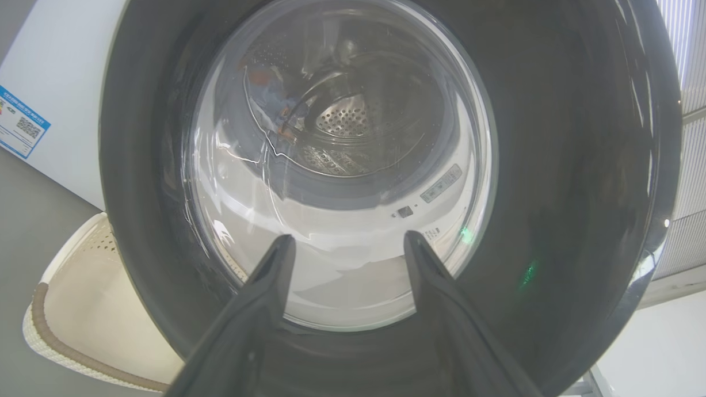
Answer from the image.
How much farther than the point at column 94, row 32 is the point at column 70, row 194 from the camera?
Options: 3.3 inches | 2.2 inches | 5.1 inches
5.1 inches
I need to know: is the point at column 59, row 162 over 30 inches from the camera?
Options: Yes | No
No
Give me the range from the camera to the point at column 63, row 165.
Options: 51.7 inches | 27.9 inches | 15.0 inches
15.0 inches
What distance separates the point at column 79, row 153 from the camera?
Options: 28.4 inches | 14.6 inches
14.6 inches
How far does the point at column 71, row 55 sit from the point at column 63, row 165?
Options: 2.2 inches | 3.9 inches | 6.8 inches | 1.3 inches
6.8 inches
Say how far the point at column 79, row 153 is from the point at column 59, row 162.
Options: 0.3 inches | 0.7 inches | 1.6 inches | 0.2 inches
1.6 inches
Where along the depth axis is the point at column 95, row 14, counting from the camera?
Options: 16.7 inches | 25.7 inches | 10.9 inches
10.9 inches
